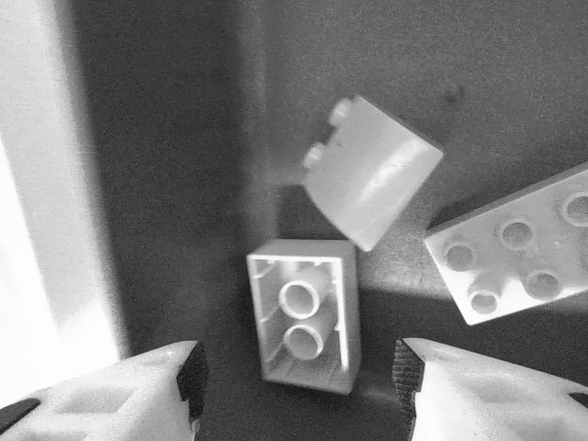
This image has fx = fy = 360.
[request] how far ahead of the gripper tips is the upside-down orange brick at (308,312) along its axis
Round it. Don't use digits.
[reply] three centimetres
